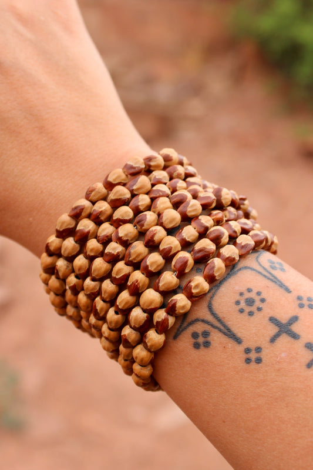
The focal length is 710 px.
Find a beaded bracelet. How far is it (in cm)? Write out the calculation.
Location: (138, 252)
Edges: (73, 323), (216, 185)
Apparent size = √((216 − 73)² + (323 − 185)²) = 199 px
True size ≈ 6.3 cm
Distance from the camera = focal length × true size / apparent size = 710 × 6.3 / 199 = 22.5 cm
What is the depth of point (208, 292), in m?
0.217
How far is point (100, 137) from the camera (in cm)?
24.8
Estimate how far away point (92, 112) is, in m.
0.251
